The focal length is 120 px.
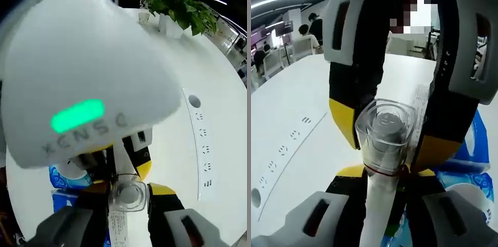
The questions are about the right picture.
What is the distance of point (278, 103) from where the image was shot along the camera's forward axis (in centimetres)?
28.8

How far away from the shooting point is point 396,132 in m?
0.06

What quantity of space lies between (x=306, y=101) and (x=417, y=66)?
39.1 cm

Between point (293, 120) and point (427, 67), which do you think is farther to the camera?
point (427, 67)

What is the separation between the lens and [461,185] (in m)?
0.07

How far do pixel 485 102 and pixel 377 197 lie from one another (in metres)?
0.15

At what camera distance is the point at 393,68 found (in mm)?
385

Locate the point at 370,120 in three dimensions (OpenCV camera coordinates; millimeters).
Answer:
(-2, -1, 71)

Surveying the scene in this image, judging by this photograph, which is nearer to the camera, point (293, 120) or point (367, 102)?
point (367, 102)

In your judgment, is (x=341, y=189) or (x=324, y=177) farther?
(x=324, y=177)

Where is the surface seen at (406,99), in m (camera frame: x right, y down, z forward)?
(0.071, -0.054, 0.263)

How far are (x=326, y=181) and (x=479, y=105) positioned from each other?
0.39 m

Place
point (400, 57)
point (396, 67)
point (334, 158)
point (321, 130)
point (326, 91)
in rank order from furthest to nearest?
point (400, 57) > point (396, 67) > point (326, 91) > point (321, 130) > point (334, 158)

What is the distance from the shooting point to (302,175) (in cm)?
15.3

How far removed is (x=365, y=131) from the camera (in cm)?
6.9

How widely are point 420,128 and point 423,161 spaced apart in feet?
0.22

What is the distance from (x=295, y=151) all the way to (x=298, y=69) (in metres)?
0.49

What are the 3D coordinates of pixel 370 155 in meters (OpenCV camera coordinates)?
(-0.003, 0.021, 0.080)

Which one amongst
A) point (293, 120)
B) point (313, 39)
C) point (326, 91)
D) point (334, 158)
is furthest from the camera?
point (313, 39)

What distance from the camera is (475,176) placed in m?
0.09

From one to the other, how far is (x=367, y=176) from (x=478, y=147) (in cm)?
13.1

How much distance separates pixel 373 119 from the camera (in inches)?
2.80

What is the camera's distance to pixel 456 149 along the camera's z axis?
0.175 ft
